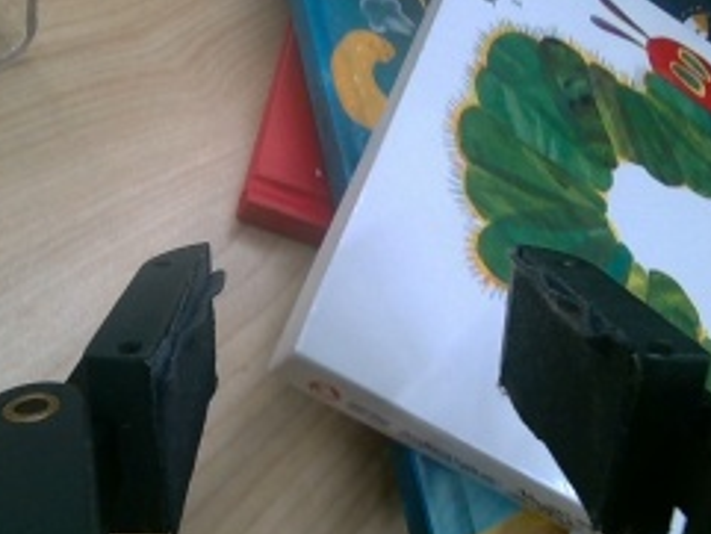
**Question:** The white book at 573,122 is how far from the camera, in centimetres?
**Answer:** 18.0 cm.

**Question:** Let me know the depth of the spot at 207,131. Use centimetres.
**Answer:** 17.9 cm.

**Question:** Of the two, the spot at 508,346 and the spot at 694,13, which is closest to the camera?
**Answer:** The spot at 508,346.

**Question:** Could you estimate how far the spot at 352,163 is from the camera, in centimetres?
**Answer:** 15.9 cm.

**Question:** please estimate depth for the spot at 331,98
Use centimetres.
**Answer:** 16.5 cm.

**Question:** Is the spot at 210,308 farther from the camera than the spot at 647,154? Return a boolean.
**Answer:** False

